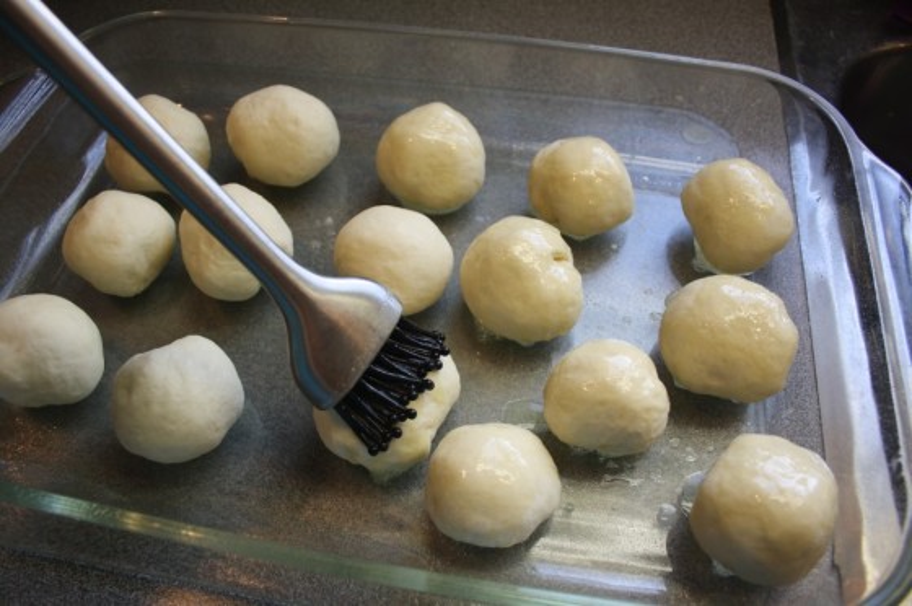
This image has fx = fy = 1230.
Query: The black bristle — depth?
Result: 15.1 inches
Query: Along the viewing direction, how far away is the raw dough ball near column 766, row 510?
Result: 14.2 inches
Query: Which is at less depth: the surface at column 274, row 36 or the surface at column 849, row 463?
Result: The surface at column 849, row 463
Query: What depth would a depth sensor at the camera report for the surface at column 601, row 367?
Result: 15.5 inches
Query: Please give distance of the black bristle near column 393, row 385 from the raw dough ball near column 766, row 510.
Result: 4.7 inches
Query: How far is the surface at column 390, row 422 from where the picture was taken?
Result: 14.9 inches
